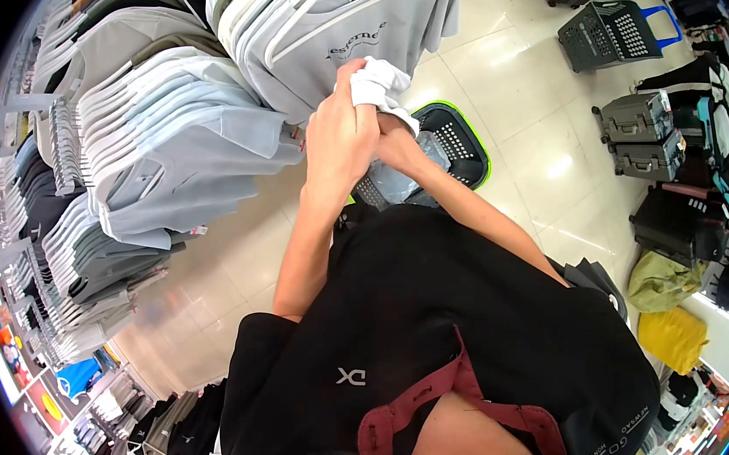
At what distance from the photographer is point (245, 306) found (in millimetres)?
1712

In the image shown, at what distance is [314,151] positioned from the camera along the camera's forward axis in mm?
250

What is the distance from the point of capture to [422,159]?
35.2 centimetres

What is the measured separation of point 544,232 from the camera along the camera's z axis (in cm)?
153.8

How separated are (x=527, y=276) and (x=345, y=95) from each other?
0.28m

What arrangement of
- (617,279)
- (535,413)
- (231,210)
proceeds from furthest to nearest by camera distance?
(617,279)
(231,210)
(535,413)

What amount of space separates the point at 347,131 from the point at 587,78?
7.827ft

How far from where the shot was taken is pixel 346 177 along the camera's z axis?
0.802 feet

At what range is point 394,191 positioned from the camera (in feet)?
4.75

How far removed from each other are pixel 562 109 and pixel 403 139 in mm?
1857

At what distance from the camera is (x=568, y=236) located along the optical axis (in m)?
1.55

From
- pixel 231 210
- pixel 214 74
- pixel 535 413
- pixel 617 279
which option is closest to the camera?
pixel 535 413

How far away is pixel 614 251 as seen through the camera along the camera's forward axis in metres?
1.66

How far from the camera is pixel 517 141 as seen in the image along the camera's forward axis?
1396 mm

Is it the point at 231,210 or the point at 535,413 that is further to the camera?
the point at 231,210

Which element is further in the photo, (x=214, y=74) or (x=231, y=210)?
(x=231, y=210)

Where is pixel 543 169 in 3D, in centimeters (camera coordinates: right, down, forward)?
(118.1, -39.2, 145.0)

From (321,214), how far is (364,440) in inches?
7.93

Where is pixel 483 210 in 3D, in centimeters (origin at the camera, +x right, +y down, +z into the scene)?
(16.7, -2.4, 35.0)

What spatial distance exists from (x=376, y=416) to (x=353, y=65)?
0.973ft

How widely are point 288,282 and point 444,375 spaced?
221 millimetres

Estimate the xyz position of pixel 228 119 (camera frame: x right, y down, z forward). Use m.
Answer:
(-0.262, -0.204, 0.430)
